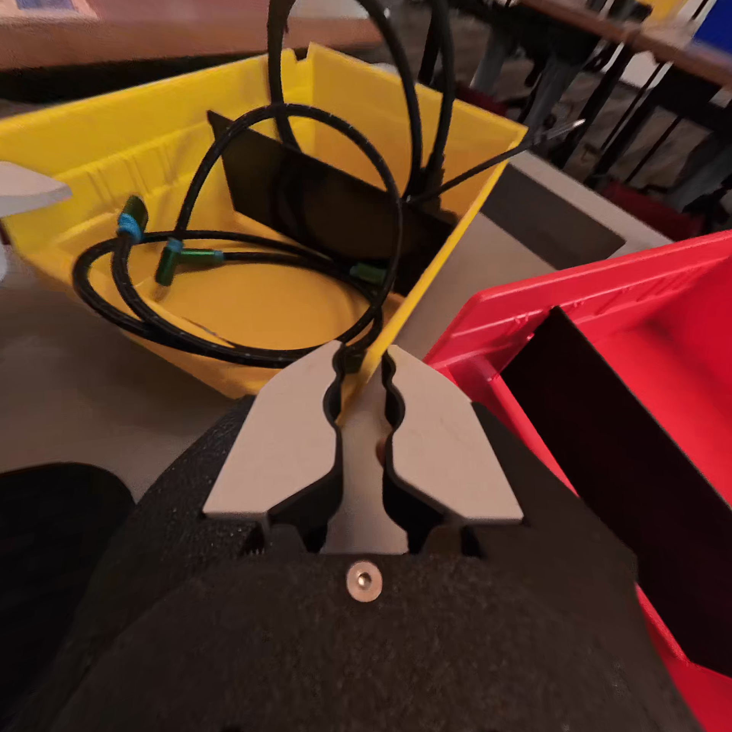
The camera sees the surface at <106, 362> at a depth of 20.9 cm.
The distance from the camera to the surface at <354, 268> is 24.2 cm.
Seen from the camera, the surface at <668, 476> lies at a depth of 14.9 cm.
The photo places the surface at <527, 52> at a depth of 177.1 cm.
